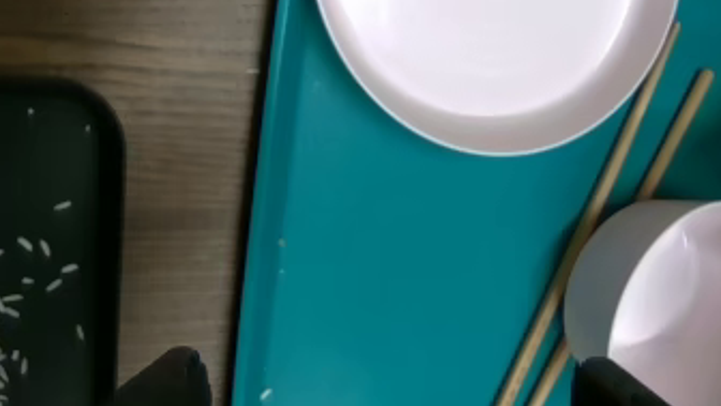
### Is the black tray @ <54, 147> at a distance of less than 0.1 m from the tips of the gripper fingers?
No

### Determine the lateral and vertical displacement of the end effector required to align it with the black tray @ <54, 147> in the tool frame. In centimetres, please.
Left: 13.3 cm and down: 5.1 cm

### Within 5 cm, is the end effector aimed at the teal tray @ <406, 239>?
No

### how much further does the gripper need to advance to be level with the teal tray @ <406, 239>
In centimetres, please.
20.5 cm

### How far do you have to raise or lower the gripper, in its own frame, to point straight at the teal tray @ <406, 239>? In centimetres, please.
Down: 11.7 cm

